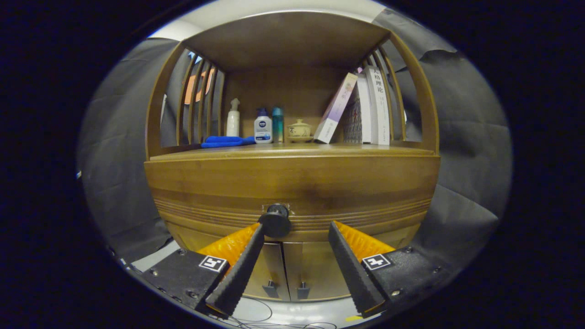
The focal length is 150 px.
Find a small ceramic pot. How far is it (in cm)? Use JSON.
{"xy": [299, 129], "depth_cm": 41.6}
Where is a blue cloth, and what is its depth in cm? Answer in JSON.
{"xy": [216, 140], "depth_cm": 35.8}
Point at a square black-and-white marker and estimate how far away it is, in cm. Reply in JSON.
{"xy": [214, 263], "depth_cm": 5.7}
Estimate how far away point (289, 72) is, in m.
0.45
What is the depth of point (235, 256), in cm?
7.8
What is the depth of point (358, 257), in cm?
7.5
